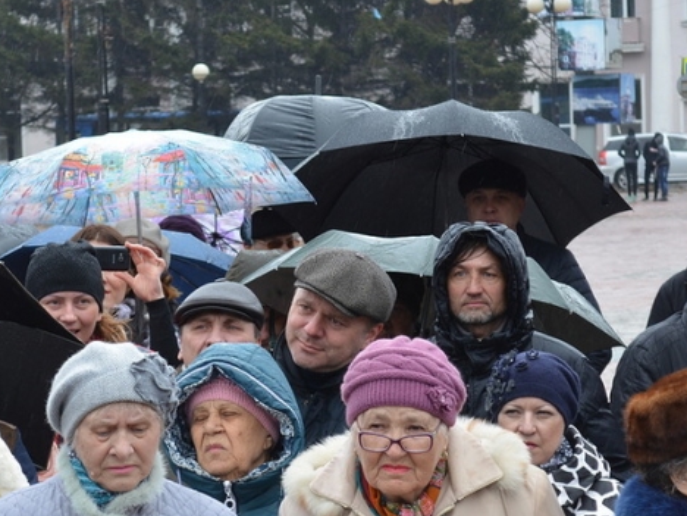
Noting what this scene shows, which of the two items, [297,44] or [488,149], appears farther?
[297,44]

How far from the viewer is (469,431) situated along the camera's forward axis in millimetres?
4347

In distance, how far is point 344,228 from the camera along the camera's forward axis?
867 cm

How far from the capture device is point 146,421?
4.01 meters

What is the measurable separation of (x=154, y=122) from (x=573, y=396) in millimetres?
48913

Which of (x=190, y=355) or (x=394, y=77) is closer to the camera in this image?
(x=190, y=355)

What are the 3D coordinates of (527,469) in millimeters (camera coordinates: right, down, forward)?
(412, 473, 4310)

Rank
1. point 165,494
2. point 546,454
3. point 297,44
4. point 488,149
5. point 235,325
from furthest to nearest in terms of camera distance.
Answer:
1. point 297,44
2. point 488,149
3. point 235,325
4. point 546,454
5. point 165,494

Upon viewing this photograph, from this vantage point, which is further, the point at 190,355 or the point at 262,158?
the point at 262,158

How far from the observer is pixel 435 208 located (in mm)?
8639

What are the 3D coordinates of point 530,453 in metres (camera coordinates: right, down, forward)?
(0.46, 0.48, 4.77)

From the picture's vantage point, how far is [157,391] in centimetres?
403

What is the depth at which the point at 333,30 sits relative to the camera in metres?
54.9

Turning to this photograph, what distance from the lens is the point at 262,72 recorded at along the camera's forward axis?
54.5 meters

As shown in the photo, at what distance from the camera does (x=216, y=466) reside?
15.7 feet

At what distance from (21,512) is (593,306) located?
11.9ft

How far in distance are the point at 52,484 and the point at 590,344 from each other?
3.09 m

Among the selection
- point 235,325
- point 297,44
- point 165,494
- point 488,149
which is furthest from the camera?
point 297,44

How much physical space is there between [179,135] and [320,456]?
4.24 metres

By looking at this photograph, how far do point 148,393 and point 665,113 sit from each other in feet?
210

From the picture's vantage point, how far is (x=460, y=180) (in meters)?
7.66

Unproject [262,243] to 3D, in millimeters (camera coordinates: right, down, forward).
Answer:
(-373, -67, 8750)

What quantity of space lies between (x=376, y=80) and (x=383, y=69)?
0.56 meters
